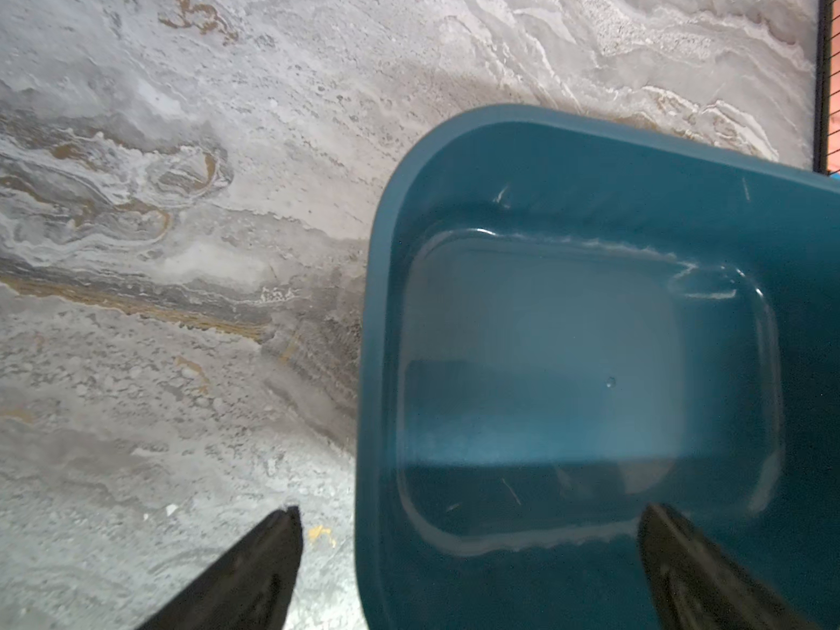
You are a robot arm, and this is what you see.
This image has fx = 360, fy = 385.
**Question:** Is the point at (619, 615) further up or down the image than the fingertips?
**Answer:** Down.

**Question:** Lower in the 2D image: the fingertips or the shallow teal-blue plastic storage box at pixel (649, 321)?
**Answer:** The fingertips.

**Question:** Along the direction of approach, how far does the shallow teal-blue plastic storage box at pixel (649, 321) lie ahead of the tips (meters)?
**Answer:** 0.10 m.

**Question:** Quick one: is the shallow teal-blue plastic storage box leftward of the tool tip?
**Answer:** No.

